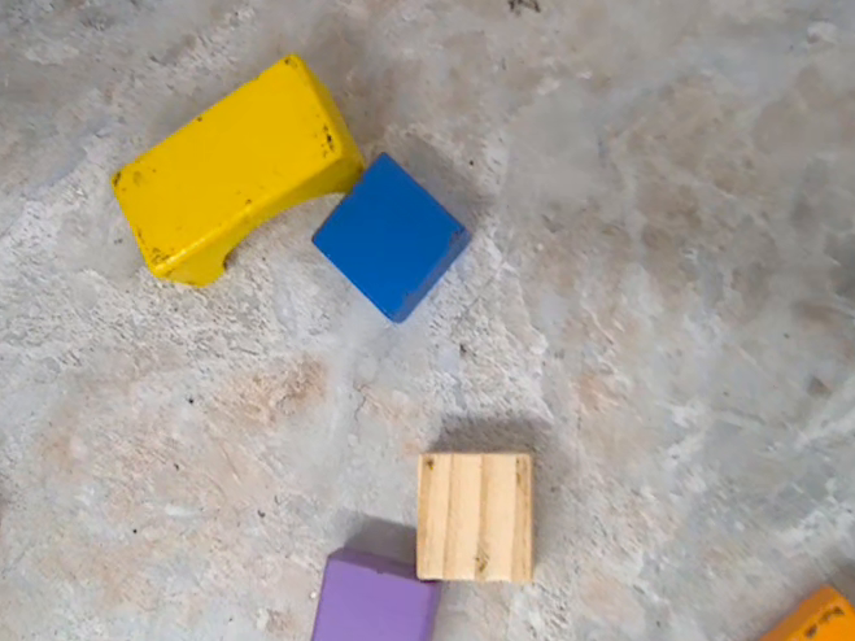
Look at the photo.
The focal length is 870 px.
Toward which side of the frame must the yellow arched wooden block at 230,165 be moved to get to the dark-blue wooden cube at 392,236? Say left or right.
right
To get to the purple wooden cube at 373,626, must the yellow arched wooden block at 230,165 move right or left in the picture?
right
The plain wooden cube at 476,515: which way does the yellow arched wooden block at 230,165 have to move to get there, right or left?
right
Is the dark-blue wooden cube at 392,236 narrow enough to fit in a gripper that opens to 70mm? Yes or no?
yes
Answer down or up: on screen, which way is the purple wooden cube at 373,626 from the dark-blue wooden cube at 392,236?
down
